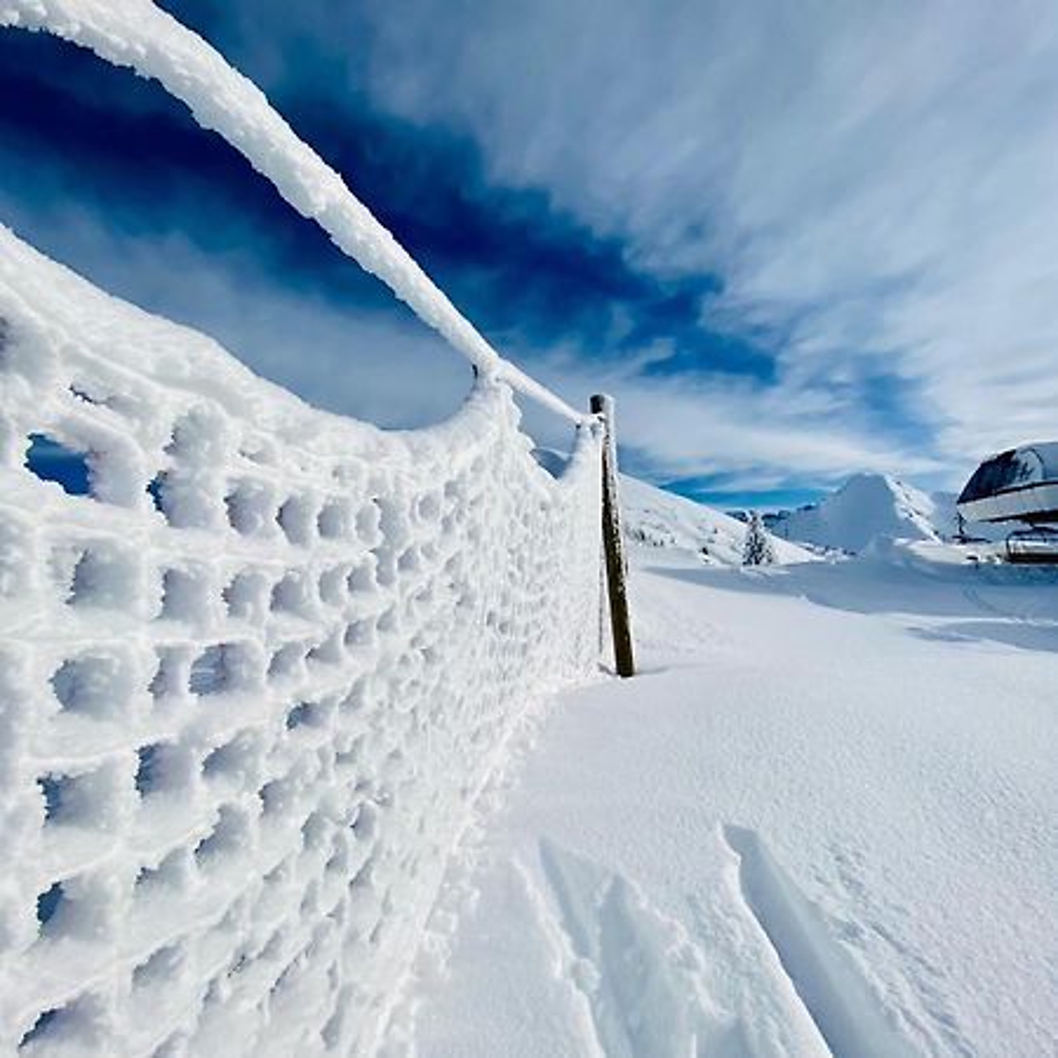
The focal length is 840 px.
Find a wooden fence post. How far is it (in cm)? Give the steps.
Position in the image: (614, 544)
Endpoints: (603, 396), (624, 675)
Size in the image = √((624 − 603)² + (675 − 396)²) = 280 px
Physical size ≈ 145.0 cm
Depth = focal length × physical size / size in the image = 840 × 145.0 / 280 = 435.0 cm
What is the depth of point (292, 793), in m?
3.590
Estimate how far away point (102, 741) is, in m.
3.520
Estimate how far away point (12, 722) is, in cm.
350.4
